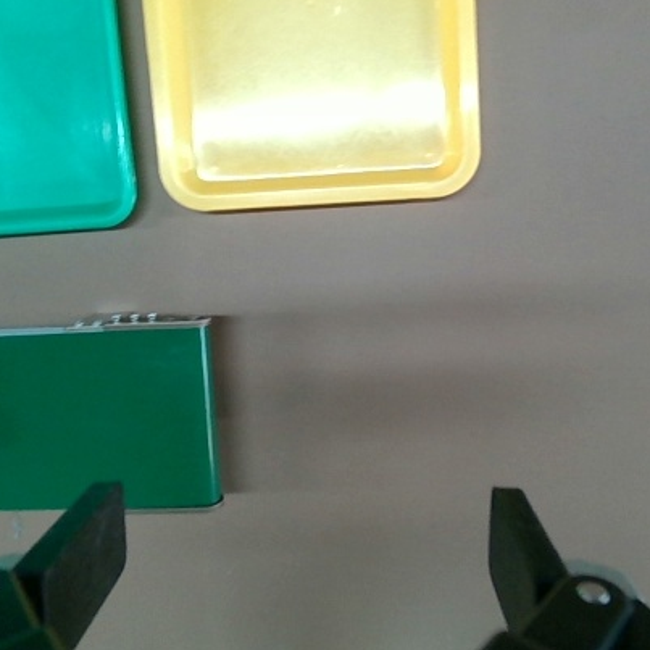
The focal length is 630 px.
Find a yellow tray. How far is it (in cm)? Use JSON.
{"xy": [308, 7], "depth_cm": 52.1}
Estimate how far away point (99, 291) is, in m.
0.56
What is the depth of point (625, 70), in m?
0.52
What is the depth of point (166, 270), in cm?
55.4
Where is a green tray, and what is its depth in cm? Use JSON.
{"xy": [68, 408], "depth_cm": 50.3}
